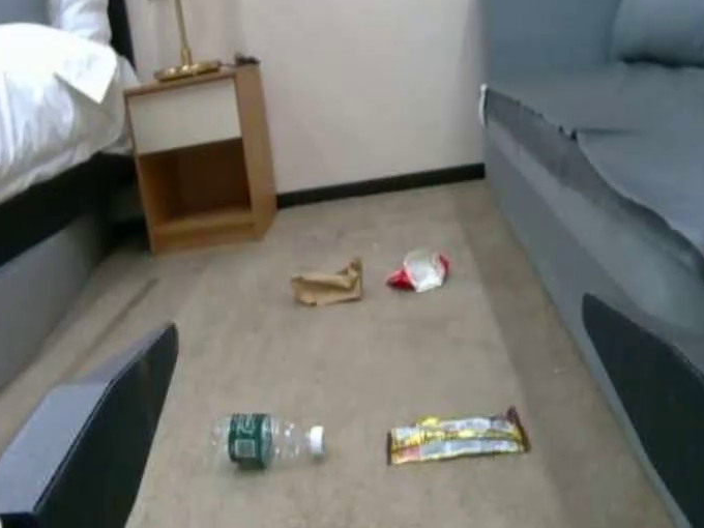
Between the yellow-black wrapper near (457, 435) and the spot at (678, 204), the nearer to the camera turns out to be the spot at (678, 204).
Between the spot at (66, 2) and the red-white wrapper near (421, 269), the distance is 1.4 m.
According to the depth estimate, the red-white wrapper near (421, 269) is 1.3 m from the camera.
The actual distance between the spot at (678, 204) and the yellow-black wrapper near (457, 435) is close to 0.4 m.
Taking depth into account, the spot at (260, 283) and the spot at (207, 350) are 0.3 m apart.
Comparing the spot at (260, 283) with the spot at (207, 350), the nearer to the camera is the spot at (207, 350).
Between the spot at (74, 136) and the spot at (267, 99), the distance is 0.7 m.
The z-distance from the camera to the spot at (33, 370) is 1.2 m.
